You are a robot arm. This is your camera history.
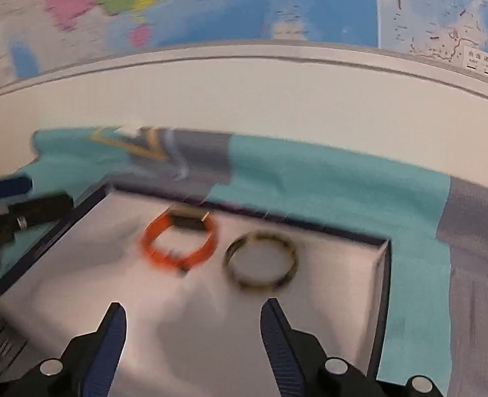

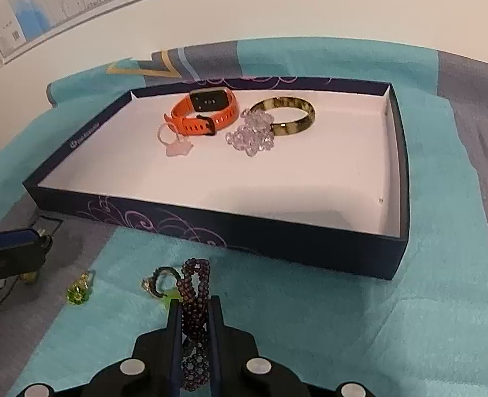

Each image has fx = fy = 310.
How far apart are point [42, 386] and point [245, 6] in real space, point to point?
Roughly 42.2 cm.
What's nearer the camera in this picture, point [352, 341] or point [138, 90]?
That's point [352, 341].
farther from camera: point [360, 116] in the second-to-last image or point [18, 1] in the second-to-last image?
Point [18, 1] in the second-to-last image is the more distant one.
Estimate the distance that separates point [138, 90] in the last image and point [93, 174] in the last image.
Estimated: 13.9 cm.
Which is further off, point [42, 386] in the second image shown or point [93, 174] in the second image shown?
Point [93, 174] in the second image shown.
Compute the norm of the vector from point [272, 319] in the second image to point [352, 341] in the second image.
4.1 cm or so.
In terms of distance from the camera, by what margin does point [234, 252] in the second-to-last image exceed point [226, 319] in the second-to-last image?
That's about 5.2 cm.
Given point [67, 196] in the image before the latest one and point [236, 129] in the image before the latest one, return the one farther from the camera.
I'd go with point [236, 129] in the image before the latest one.
